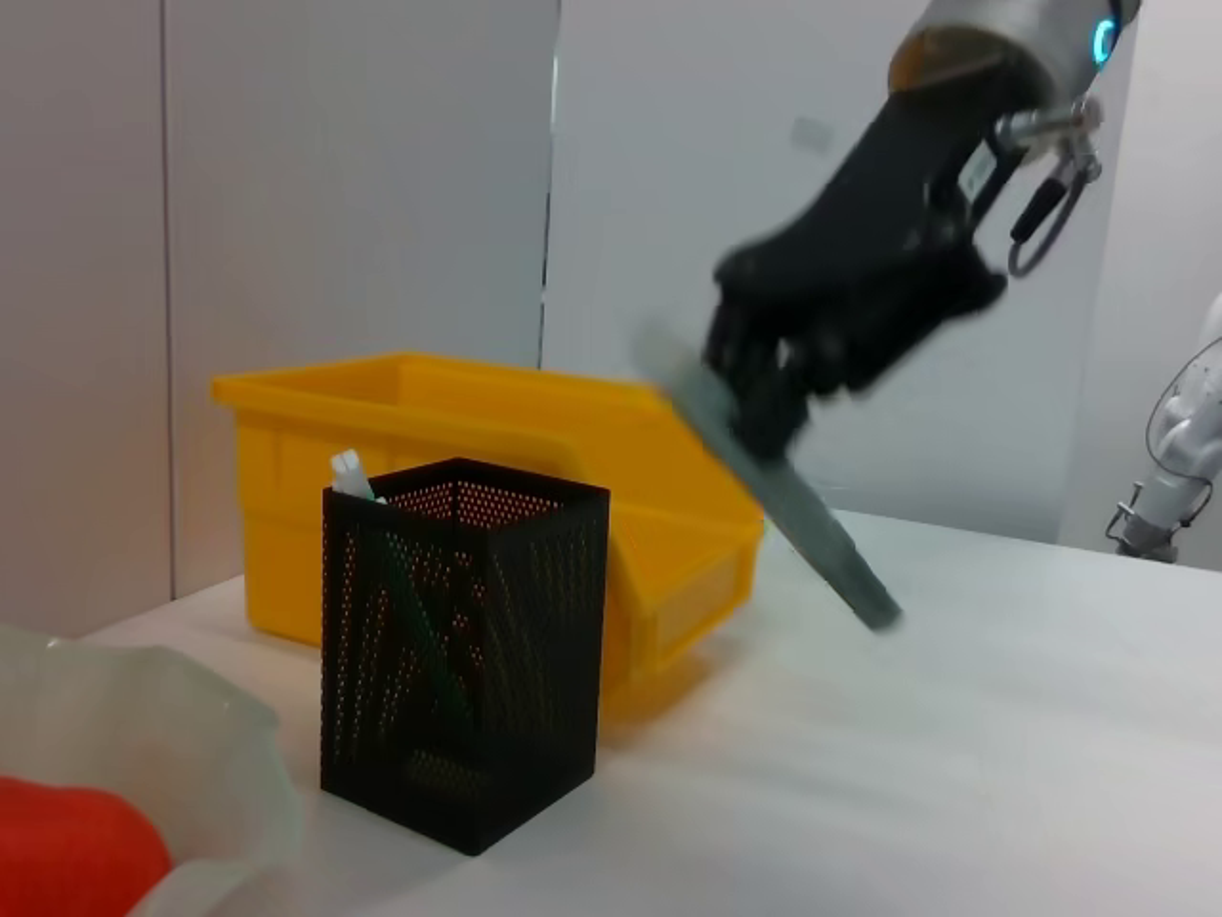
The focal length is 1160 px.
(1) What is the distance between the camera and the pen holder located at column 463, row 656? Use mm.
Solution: about 364 millimetres
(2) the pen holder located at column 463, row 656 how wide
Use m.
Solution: about 0.096 metres
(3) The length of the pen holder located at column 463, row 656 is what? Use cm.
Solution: about 13.9 centimetres
